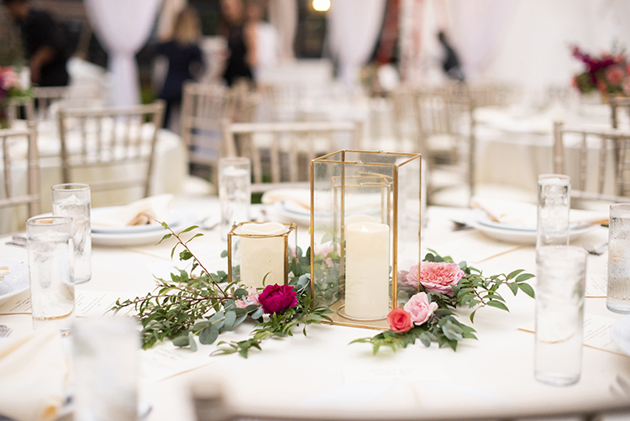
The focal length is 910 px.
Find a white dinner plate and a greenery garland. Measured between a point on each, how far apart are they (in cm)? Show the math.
White dinner plate: at (517, 233), depth ≈ 149.0 cm
Greenery garland: at (296, 307), depth ≈ 113.2 cm
Offset across the image ≈ 36.1 cm
Depth offset = 149.0 - 113.2 = 35.8 cm
Distance = sqrt(offset across the image^2 + depth offset^2) = sqrt(36.1^2 + 35.8^2) = 50.8 cm
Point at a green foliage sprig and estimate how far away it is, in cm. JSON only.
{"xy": [445, 314], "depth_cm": 110.5}
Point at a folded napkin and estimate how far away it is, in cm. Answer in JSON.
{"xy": [529, 213], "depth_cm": 160.1}
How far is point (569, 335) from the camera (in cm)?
95.4
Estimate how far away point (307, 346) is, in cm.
106.8
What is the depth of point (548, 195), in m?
1.335
